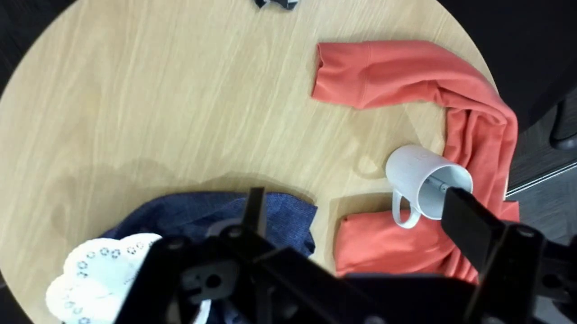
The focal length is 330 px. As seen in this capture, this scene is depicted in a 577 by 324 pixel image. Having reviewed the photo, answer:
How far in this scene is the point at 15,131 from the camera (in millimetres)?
478

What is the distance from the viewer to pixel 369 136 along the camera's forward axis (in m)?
0.564

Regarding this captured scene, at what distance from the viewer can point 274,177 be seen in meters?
0.564

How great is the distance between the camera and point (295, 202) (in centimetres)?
56.8

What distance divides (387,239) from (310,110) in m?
0.265

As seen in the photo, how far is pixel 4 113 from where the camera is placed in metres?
0.466

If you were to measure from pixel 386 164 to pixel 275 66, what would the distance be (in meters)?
0.255

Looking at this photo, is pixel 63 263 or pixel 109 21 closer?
pixel 109 21

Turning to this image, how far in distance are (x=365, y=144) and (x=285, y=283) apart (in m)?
0.504

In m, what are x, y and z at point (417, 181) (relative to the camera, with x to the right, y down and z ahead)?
(0.184, 0.027, 0.482)

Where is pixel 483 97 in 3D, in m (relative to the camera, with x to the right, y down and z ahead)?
(0.304, -0.103, 0.523)

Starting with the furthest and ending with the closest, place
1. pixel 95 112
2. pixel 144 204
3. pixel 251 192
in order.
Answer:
pixel 144 204 > pixel 95 112 > pixel 251 192

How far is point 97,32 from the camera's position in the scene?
452 millimetres

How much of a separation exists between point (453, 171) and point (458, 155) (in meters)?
0.102

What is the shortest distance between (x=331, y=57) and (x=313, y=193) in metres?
0.231

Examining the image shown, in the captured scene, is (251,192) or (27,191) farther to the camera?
(27,191)

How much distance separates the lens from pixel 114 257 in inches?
18.74

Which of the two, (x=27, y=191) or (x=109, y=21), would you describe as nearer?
(x=109, y=21)

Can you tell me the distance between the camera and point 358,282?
0.309 feet

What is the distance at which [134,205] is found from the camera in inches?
21.61

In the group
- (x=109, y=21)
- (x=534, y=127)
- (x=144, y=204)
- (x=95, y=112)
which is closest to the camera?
(x=109, y=21)

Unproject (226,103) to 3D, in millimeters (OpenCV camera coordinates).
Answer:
(-100, -93, 513)

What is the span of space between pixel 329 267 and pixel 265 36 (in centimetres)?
43.6
